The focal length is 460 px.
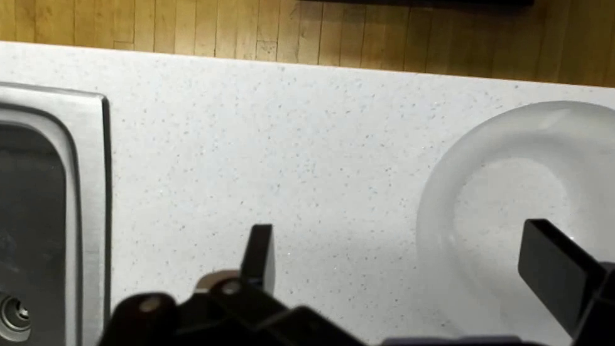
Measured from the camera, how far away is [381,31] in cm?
126.4

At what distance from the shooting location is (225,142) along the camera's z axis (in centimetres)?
44.0

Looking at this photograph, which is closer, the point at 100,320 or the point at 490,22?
the point at 100,320

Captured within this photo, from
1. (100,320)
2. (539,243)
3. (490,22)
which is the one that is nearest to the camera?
(539,243)

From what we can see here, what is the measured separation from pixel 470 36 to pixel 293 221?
3.304 feet

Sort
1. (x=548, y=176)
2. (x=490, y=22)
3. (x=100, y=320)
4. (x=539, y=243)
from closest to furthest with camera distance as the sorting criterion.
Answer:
(x=539, y=243)
(x=548, y=176)
(x=100, y=320)
(x=490, y=22)

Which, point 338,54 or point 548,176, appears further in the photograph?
point 338,54

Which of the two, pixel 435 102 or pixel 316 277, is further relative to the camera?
pixel 316 277

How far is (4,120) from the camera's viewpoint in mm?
461

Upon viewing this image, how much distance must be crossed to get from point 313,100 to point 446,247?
0.613 feet

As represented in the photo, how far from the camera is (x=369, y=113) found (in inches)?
16.74

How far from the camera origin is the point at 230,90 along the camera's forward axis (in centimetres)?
43.5

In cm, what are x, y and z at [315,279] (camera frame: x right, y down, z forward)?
(0.8, 10.4, 44.7)

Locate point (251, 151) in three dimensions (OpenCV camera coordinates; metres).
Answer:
(-0.053, -0.020, 0.439)

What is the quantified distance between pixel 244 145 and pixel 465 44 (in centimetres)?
99.5

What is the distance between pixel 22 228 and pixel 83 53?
29.4cm

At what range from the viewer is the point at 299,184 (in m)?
0.438

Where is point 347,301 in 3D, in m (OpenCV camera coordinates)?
(0.039, 0.127, 0.447)

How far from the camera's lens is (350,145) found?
43.0 cm

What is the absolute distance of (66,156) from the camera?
1.499ft

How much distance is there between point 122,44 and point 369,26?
708mm

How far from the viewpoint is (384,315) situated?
0.445m

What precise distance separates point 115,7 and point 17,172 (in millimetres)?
889
